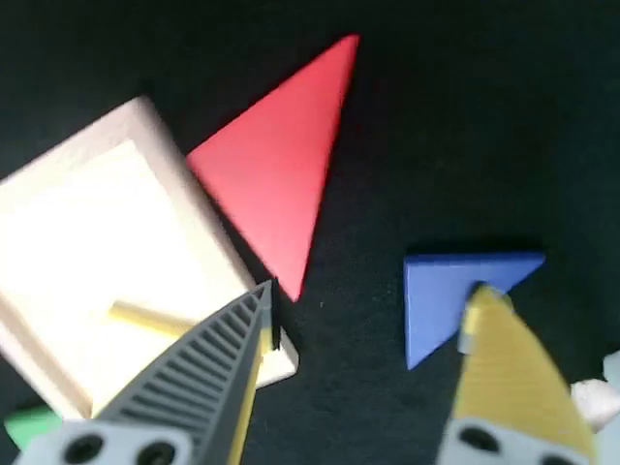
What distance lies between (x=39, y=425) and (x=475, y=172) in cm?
23.5

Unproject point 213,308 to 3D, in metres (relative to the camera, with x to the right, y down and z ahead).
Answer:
(-0.036, 0.035, 0.187)

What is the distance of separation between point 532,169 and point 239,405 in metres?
0.122

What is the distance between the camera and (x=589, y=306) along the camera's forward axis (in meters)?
0.167

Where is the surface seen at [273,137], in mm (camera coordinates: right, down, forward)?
(-9, -32, 156)

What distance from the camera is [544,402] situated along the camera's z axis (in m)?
0.083

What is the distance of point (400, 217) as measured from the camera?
16.4 centimetres

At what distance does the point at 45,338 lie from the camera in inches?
8.14

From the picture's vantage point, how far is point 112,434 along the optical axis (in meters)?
0.071

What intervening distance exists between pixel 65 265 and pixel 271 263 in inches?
3.54

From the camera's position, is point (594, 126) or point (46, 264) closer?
point (594, 126)

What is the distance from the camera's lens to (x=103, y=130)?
163mm

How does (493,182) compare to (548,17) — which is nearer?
(548,17)

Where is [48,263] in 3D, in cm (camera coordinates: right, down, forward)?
(-10.7, 1.5, 18.9)

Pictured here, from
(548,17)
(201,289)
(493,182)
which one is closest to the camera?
(548,17)

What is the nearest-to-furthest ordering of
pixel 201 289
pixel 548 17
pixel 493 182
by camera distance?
pixel 548 17 → pixel 493 182 → pixel 201 289

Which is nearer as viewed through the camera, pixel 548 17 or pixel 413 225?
pixel 548 17

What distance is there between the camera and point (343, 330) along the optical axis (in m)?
0.183

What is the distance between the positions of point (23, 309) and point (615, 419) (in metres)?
0.255

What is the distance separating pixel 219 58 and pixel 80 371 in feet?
0.525

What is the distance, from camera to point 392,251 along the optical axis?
16.9cm

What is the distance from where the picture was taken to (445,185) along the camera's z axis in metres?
0.157

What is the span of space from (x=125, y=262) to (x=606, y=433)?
206 mm
